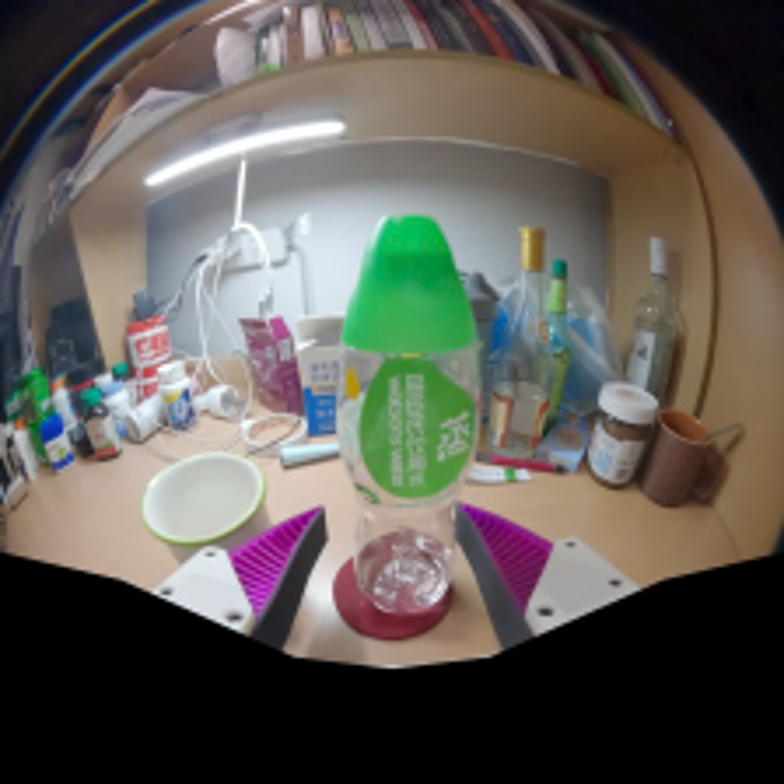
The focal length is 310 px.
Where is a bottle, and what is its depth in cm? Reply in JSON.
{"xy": [411, 348], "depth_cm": 10.6}
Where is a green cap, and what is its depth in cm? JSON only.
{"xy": [411, 295], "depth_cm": 10.3}
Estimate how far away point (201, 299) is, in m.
0.587
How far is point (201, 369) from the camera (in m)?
0.532
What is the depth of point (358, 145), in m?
0.471
